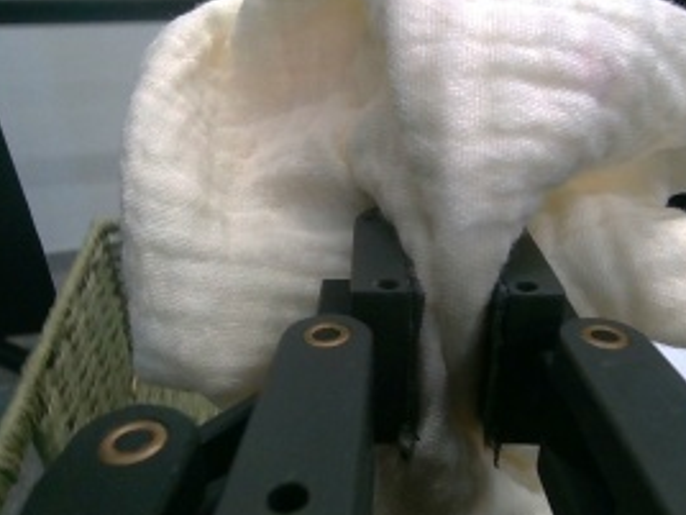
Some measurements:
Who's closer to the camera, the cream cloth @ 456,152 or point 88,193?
The cream cloth @ 456,152

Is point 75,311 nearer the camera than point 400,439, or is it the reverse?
Point 400,439

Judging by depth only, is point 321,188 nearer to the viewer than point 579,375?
No

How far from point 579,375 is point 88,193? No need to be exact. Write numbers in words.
One hundred seventy-two centimetres

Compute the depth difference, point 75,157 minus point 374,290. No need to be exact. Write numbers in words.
One hundred forty-eight centimetres

